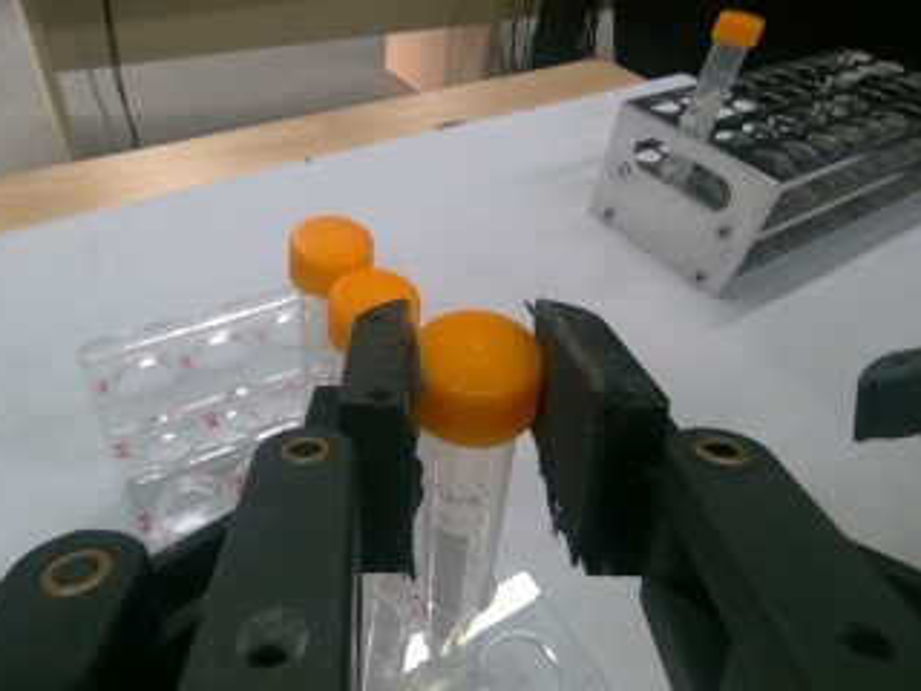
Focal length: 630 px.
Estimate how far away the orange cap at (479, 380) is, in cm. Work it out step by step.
Actual span ≈ 1.7 cm
Edges: (427, 380), (539, 380)
Apparent span = 539 − 427 = 112 px
Distance = focal length × actual span ÷ apparent span = 630 × 1.7 ÷ 112 = 9.6 cm
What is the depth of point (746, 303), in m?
0.345
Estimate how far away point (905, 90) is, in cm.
39.5
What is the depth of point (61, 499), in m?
0.230
